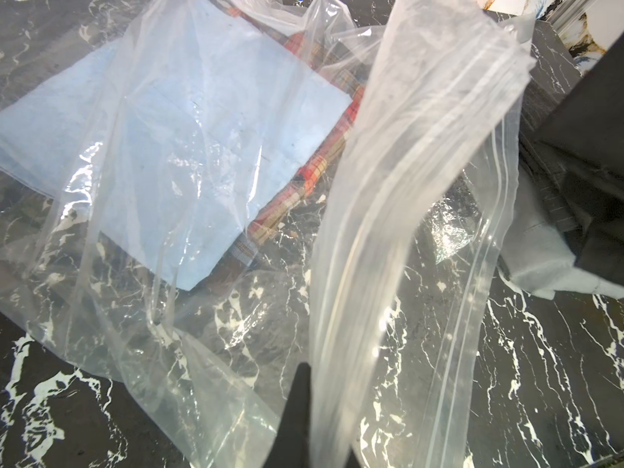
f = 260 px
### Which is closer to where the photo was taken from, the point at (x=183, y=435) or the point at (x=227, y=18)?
The point at (x=183, y=435).

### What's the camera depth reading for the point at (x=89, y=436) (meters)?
Around 0.196m.

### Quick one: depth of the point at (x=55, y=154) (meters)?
Around 0.249m.

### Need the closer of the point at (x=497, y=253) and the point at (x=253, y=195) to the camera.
The point at (x=253, y=195).

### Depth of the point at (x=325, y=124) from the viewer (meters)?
Around 0.298m.

